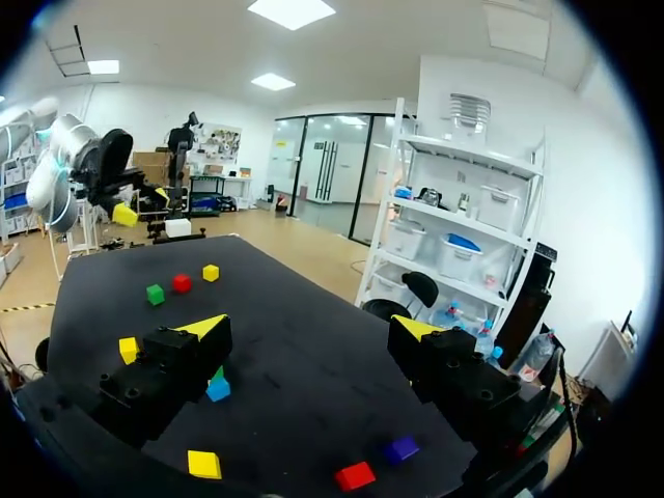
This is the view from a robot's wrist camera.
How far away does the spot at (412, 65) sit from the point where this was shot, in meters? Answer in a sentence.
In this image, the depth of the spot at (412, 65) is roughly 1.920 meters.

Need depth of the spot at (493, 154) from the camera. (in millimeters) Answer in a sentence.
The spot at (493, 154) is at a depth of 1006 millimeters.

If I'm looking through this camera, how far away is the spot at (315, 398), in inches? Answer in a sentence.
The spot at (315, 398) is at a depth of 10.1 inches.

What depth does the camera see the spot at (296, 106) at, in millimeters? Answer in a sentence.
The spot at (296, 106) appears at a camera distance of 4127 millimeters.

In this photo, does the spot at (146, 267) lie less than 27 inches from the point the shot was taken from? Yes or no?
yes

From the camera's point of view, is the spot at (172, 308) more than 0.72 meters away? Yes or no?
no

